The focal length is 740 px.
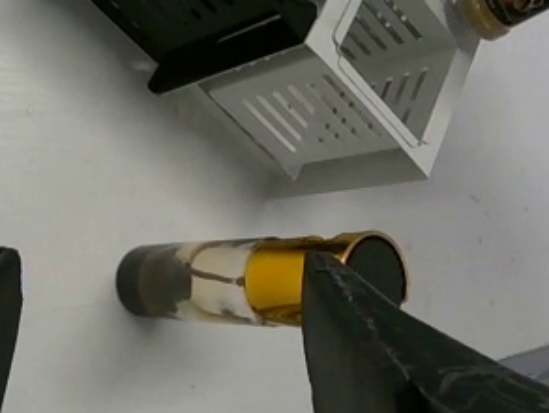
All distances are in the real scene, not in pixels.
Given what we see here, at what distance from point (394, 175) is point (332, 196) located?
0.430 ft

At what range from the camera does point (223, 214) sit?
47.7 centimetres

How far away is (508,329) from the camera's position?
69.3 cm

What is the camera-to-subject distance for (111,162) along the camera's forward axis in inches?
16.65

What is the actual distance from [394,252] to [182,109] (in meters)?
0.195

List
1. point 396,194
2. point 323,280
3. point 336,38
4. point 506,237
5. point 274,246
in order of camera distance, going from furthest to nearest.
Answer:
1. point 506,237
2. point 396,194
3. point 336,38
4. point 274,246
5. point 323,280

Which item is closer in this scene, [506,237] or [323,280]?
[323,280]

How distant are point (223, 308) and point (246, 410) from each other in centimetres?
14.8

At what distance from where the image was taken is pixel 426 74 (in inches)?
17.27

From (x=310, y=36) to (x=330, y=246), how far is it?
0.108 m

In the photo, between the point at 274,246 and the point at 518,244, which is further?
the point at 518,244

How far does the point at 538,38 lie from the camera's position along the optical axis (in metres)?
0.772

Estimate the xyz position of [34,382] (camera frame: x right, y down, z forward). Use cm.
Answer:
(-12.8, 9.3, 38.2)

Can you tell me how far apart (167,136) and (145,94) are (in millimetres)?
29

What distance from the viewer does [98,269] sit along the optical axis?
0.412 meters

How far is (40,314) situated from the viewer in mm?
386

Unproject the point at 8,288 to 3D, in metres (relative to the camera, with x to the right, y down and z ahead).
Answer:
(-0.050, 0.016, 0.135)

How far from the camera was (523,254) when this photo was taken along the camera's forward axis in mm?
718

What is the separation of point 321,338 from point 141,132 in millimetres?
332

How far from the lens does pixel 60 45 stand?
1.330ft

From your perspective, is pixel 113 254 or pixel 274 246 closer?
pixel 274 246

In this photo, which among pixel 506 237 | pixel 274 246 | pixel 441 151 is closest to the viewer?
pixel 274 246

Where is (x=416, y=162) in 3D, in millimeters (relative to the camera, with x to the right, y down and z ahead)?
(74, -24, 402)
